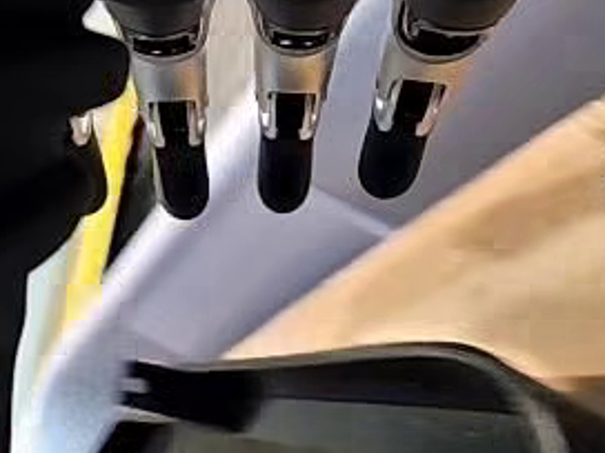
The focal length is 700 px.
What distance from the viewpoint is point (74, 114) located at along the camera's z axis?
0.06m

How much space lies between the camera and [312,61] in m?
0.15

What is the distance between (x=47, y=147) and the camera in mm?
61

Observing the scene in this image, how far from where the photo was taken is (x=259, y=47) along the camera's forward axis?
150 mm

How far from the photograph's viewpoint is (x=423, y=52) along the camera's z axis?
14.2cm

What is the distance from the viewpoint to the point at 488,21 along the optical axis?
0.401 ft
